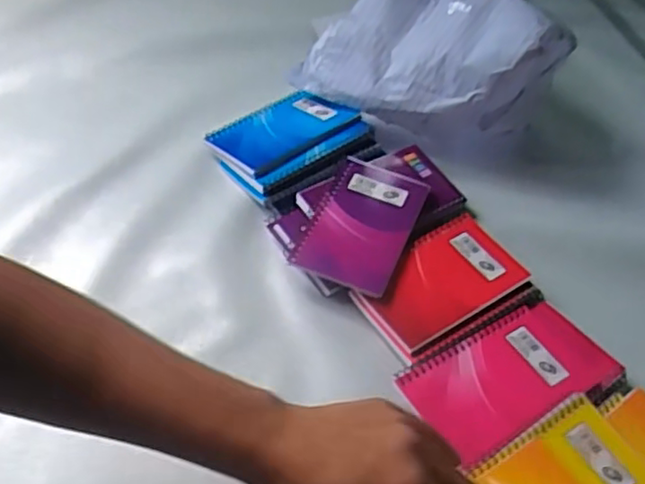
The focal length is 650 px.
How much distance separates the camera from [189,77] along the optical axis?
0.687 metres

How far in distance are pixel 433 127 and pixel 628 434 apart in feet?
1.084

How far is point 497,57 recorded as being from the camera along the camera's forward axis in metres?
0.569

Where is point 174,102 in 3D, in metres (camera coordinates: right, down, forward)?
(-0.149, -0.140, 0.670)

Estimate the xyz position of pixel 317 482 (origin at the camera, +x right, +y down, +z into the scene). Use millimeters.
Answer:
(-2, 120, 316)

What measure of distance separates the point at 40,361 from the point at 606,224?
0.484 m

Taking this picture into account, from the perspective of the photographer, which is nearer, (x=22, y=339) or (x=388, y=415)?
(x=22, y=339)

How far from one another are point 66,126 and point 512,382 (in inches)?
18.99

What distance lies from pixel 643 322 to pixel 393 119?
11.52 inches

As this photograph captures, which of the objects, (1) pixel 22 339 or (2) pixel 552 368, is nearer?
(1) pixel 22 339

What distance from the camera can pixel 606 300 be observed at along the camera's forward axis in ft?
1.885

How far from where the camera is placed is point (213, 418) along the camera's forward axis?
12.65 inches

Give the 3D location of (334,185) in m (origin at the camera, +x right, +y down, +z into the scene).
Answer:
(0.011, -0.048, 0.573)

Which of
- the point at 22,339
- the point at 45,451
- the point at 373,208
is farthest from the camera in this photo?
the point at 373,208

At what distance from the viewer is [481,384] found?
46.4 cm

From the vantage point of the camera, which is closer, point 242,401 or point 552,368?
point 242,401

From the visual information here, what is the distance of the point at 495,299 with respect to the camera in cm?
51.4

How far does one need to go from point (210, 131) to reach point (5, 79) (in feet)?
0.742

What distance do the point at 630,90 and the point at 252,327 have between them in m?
0.561

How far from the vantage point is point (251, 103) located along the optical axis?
2.173 feet

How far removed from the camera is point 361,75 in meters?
0.627

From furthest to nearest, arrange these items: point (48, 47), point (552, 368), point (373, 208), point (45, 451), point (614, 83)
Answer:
point (614, 83) → point (48, 47) → point (373, 208) → point (552, 368) → point (45, 451)

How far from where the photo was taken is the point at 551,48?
0.585m
